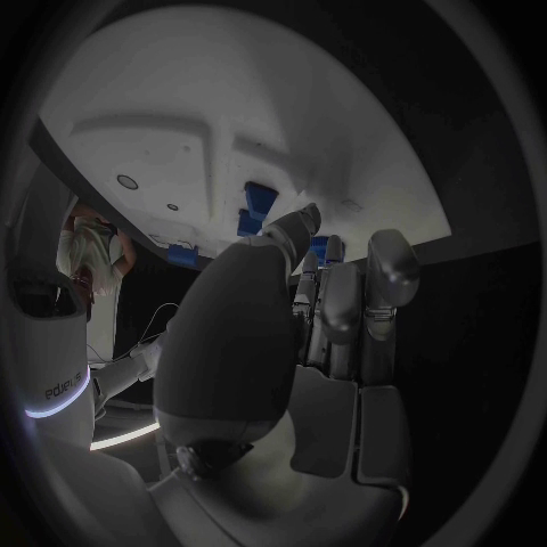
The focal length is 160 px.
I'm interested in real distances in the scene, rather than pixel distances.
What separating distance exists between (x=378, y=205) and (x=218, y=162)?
131mm

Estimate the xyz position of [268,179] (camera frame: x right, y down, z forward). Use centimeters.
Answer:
(-0.5, -5.0, 9.6)

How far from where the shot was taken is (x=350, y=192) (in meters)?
0.107

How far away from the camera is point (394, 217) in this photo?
118 mm

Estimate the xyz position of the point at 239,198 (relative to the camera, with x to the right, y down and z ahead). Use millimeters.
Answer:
(-30, -49, 119)

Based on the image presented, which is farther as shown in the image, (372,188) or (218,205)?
(218,205)

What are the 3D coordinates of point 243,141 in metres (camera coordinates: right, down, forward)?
(-0.020, -0.063, 0.078)

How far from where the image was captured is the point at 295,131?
0.072m

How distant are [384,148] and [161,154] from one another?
0.138 metres

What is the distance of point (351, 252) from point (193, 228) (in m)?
0.239

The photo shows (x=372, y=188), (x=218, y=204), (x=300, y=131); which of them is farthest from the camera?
(x=218, y=204)

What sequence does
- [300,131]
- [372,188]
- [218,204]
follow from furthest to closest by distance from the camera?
[218,204]
[372,188]
[300,131]

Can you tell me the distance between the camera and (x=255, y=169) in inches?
3.49

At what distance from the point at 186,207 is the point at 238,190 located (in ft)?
0.233

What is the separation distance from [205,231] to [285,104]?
0.199 meters

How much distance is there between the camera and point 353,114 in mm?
55

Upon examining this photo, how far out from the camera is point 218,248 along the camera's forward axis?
0.259 meters

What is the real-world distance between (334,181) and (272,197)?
0.046 metres

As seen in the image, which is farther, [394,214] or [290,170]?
[394,214]

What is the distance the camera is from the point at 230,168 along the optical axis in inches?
3.50

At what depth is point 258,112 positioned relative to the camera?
0.063 m

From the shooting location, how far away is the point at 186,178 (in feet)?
0.319

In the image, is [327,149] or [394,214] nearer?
[327,149]
